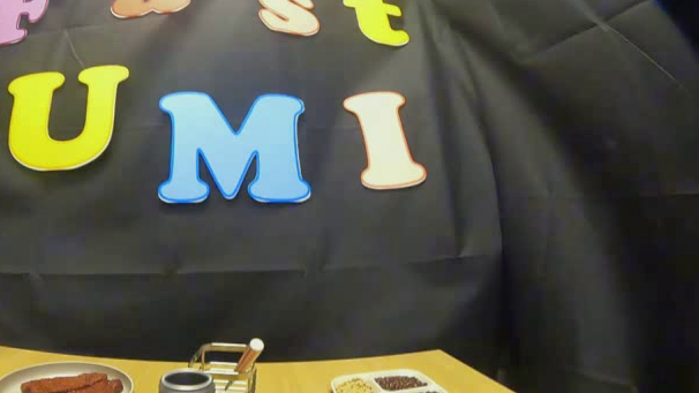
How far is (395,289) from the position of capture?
0.854m

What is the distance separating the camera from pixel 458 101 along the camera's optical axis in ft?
3.436

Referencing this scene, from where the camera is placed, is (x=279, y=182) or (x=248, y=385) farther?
(x=279, y=182)

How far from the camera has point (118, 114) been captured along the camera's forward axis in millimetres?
746

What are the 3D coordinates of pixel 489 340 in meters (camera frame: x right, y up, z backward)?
(0.399, -0.389, -0.884)

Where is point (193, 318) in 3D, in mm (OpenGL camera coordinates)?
(-318, -293, -700)

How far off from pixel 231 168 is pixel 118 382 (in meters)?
0.564

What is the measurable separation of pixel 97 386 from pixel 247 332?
408 mm

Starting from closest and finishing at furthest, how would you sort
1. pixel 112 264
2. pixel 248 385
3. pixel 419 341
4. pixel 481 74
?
1. pixel 248 385
2. pixel 112 264
3. pixel 419 341
4. pixel 481 74

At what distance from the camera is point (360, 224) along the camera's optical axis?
87.7cm

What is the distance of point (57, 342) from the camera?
0.571 metres

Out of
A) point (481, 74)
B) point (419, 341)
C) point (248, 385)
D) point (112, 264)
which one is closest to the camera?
point (248, 385)

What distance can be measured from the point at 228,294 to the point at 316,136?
0.466 meters

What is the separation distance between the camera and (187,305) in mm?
702

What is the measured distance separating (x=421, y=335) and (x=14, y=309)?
96.0 centimetres

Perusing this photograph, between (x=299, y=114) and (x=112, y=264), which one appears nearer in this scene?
(x=112, y=264)

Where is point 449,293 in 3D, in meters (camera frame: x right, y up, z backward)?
(0.255, -0.248, -0.875)

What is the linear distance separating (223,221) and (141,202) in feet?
0.613

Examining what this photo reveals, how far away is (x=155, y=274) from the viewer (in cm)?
69.3

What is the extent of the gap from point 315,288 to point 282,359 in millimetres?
194

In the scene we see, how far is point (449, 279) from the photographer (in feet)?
2.900

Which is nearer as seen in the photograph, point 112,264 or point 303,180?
point 112,264

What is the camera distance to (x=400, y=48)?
1.082 meters
